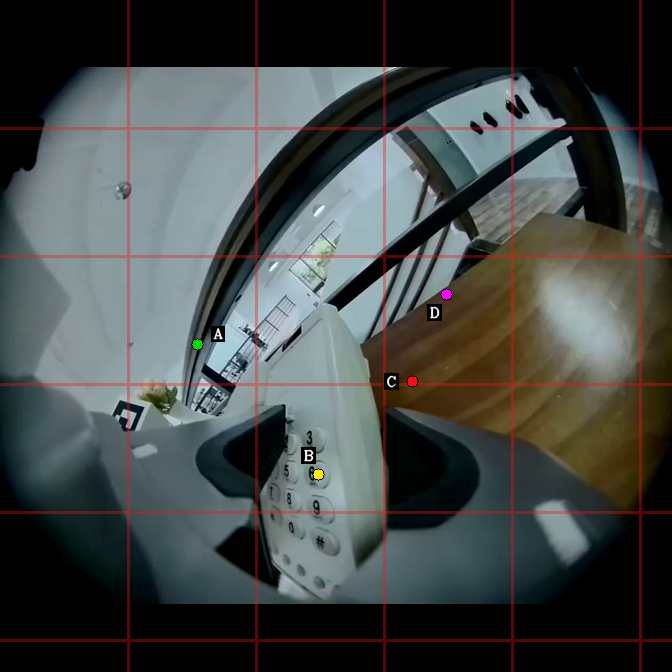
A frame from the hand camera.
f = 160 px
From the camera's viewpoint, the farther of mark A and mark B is mark A.
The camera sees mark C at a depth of 19 cm.
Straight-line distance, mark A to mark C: 68 cm.
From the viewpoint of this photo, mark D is 23 cm away.
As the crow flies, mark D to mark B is 29 cm.
